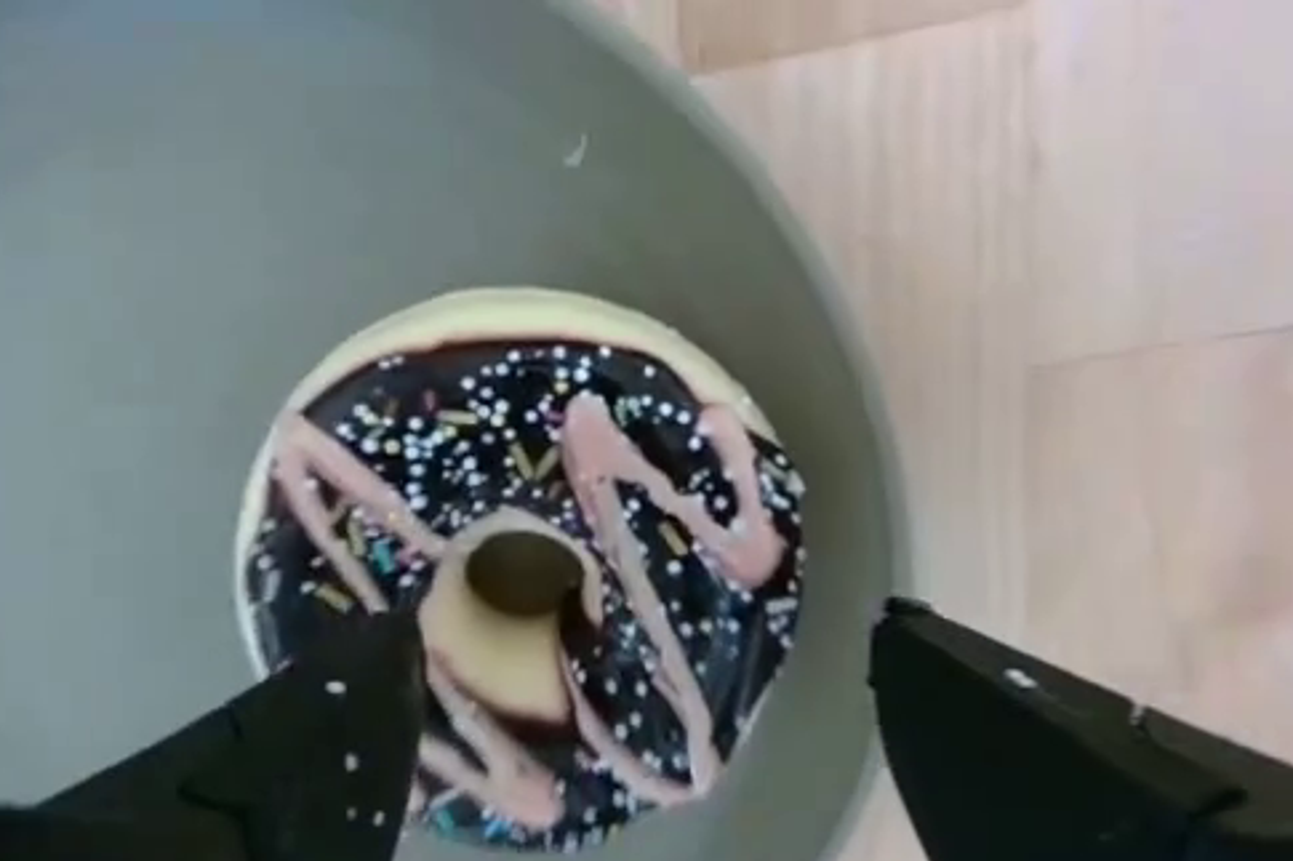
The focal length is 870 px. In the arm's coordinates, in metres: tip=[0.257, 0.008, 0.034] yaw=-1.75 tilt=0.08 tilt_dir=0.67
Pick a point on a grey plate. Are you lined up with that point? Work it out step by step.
Grey plate: pixel (70, 203)
Going straight down, the gripper lands at: (647, 625)
Gap right in the picture ≈ -0.084 m
Gap up in the picture ≈ 0.051 m
Picture right, in the arm's axes = (cos(yaw), sin(yaw)) = (cos(-1.75), sin(-1.75)) = (-0.178, -0.984)
Picture up, in the arm's axes = (-sin(yaw), cos(yaw)) = (0.984, -0.178)
Move = gap right · picture right + gap up · picture up = -0.084 · (-0.178, -0.984) + 0.051 · (0.984, -0.178) = (0.065, 0.074) m
Target = tip + move = (0.257, 0.008) + (0.065, 0.074) = (0.322, 0.082) m
Distance to move = √(0.065² + 0.074²) = 0.098 m
Lined up (within 0.02 m)? 0.098 ≥ 0.02, so no
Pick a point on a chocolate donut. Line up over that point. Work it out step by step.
Chocolate donut: pixel (526, 481)
Going straight down, the gripper lands at: (647, 625)
Gap right in the picture ≈ -0.015 m
Gap up in the picture ≈ 0.019 m
Picture right, in the arm's axes = (cos(yaw), sin(yaw)) = (cos(-1.75), sin(-1.75)) = (-0.178, -0.984)
Picture up, in the arm's axes = (-sin(yaw), cos(yaw)) = (0.984, -0.178)
Move = gap right · picture right + gap up · picture up = -0.015 · (-0.178, -0.984) + 0.019 · (0.984, -0.178) = (0.021, 0.011) m
Target = tip + move = (0.257, 0.008) + (0.021, 0.011) = (0.278, 0.019) m
Distance to move = √(0.021² + 0.011²) = 0.024 m
Lined up already (within 0.02 m)? 0.024 ≥ 0.02, so no
